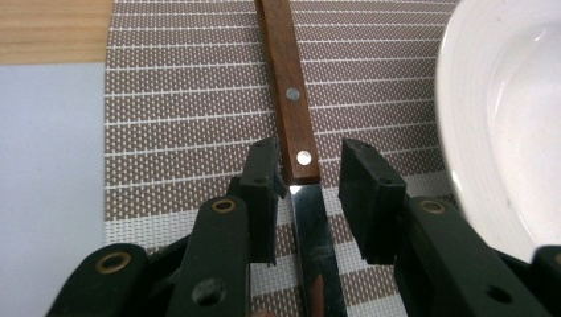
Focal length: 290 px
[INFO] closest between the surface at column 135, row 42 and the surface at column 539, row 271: The surface at column 539, row 271.
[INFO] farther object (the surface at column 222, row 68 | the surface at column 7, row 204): The surface at column 222, row 68.
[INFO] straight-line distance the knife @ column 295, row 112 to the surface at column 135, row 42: 80 millimetres.
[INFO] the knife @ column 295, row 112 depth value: 119 millimetres.
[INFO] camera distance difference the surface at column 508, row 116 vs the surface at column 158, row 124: 22 millimetres.
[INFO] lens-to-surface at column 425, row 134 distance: 138 millimetres.
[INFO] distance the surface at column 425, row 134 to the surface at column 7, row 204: 170 millimetres.
